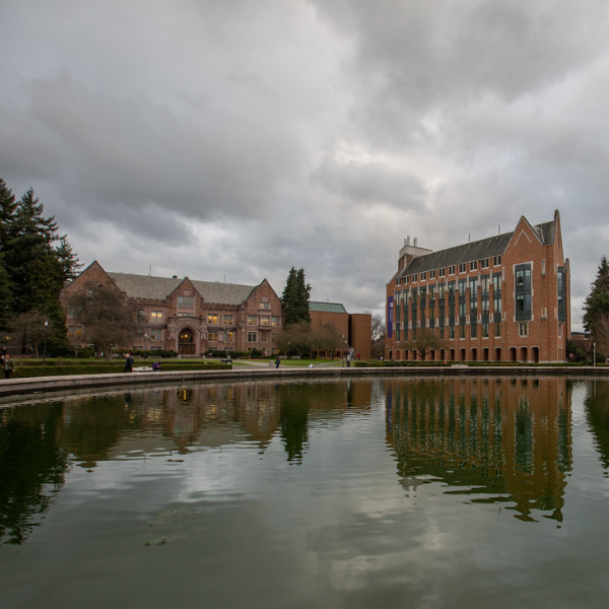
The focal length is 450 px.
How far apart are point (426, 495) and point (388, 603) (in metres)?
3.77

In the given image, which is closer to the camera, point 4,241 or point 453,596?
point 453,596

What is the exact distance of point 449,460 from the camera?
11.3m

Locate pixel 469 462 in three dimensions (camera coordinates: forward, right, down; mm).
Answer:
(11078, 4021, 3848)

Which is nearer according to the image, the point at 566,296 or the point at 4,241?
the point at 4,241

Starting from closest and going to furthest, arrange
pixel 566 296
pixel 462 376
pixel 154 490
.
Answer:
1. pixel 154 490
2. pixel 462 376
3. pixel 566 296

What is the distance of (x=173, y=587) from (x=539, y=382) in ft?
131

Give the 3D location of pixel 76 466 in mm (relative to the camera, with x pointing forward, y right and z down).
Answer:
(10719, -5375, 3819)

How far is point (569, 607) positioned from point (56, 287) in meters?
64.8

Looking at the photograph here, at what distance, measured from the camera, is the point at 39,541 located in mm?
6621

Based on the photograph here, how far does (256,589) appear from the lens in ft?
17.8

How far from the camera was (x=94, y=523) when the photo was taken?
24.0 ft

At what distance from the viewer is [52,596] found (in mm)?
5254

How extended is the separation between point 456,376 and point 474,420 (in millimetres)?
31889

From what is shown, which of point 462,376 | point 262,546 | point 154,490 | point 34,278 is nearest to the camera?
point 262,546

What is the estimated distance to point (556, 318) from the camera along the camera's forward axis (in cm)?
7119

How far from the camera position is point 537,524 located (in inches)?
289

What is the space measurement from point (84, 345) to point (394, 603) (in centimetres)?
6923

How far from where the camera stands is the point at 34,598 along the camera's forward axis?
17.1 ft

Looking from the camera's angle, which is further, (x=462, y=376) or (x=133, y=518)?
(x=462, y=376)

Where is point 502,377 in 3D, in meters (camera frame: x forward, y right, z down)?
(45.50, 19.87, 7.27)

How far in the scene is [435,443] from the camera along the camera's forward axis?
43.6ft

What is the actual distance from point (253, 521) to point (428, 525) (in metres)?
2.83
